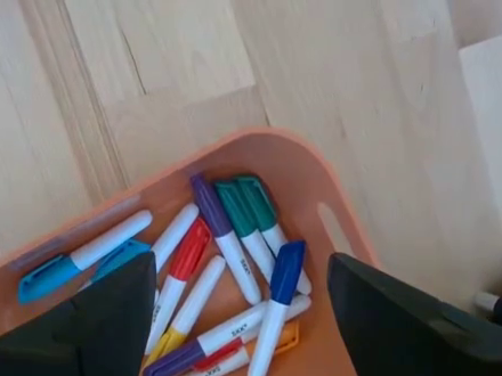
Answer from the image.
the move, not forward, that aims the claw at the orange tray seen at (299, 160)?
You'd go 29mm to the right and 15mm up.

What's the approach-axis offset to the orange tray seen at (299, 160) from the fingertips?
Roughly 71mm ahead of the tips.

